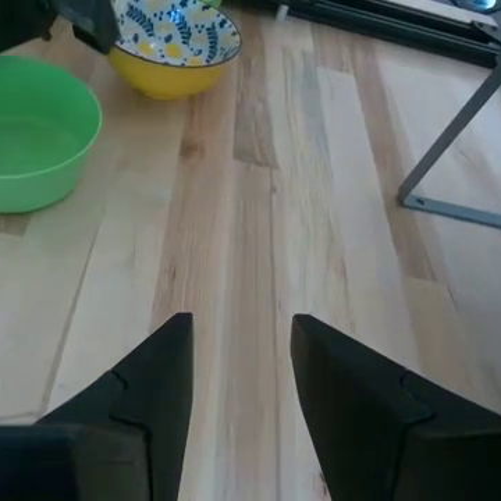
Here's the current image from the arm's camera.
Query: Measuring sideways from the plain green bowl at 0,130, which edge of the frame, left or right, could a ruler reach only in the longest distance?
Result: Right
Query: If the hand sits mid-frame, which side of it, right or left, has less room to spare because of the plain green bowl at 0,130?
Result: Left
